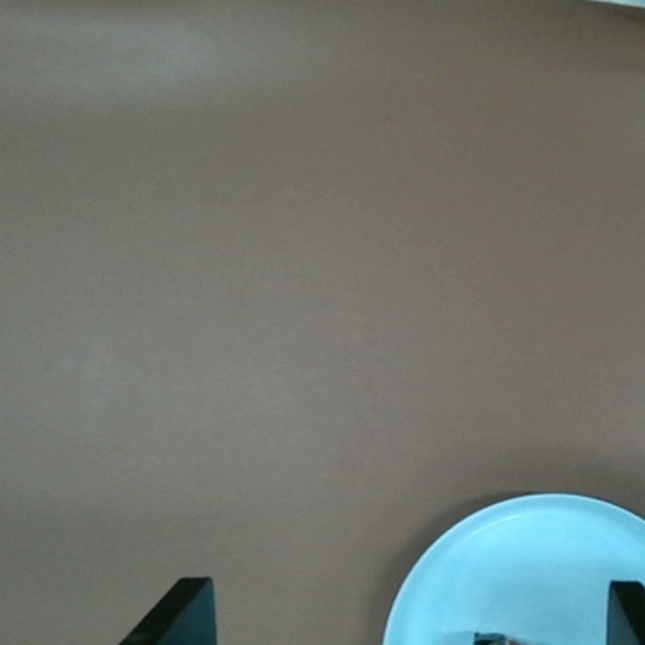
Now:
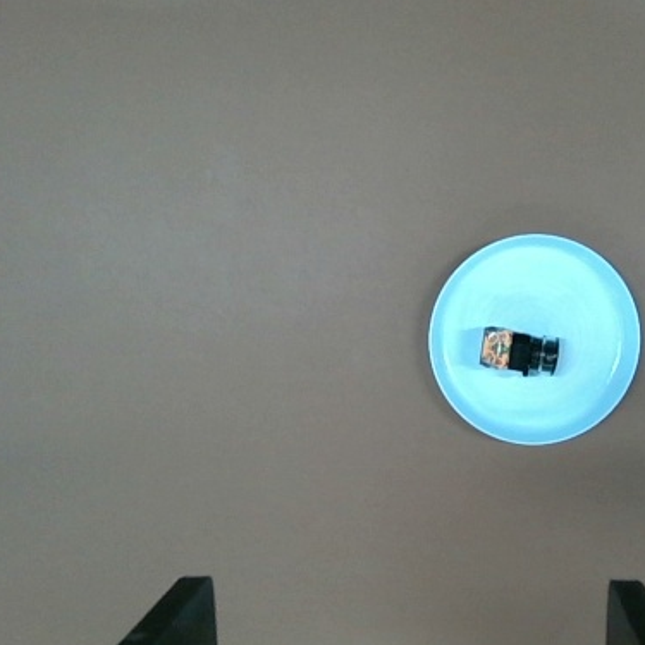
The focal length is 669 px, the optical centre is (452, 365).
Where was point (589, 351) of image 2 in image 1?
out of view
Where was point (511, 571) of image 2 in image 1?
out of view
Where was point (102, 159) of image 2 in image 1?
out of view
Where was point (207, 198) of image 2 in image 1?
[59, 403]
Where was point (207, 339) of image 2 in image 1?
[26, 626]
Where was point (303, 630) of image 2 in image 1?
out of view
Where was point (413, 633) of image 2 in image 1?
out of view
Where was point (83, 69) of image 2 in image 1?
out of view
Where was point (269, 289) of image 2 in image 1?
[136, 551]
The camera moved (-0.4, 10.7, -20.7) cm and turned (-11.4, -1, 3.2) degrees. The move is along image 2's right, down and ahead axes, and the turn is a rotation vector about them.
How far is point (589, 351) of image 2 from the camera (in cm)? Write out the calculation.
Same point in image 1: out of view, so can't triangulate
Estimated depth ~ 60.2 cm
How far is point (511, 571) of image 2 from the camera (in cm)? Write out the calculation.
Same point in image 1: out of view, so can't triangulate
Estimated depth ~ 62.7 cm
